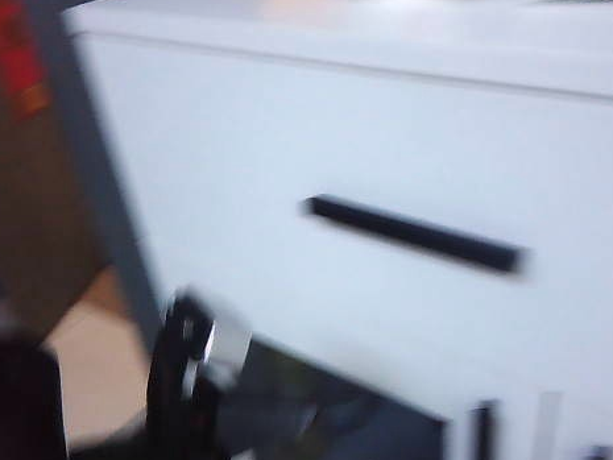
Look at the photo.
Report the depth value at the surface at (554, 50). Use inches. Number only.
10.7
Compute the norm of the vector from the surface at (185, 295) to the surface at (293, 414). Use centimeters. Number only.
12.7
